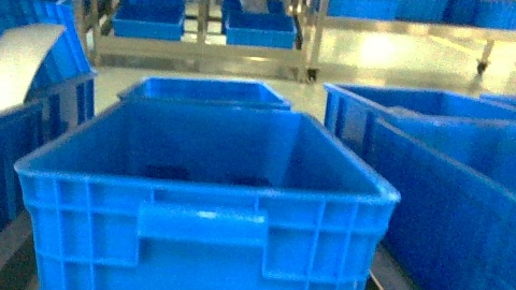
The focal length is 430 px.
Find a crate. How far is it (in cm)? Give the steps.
Location: (240, 211)
Opposite edges: (30, 212), (381, 237)
Span in pixels = sqrt((381 - 30)^2 + (237 - 212)^2) = 352 px
True span: about 29.1 cm
Depth = focal length * true span / span in pixels = 430 * 29.1 / 352 = 35.5 cm
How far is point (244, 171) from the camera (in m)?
0.766
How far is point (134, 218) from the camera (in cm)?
35.2
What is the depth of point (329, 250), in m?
0.360
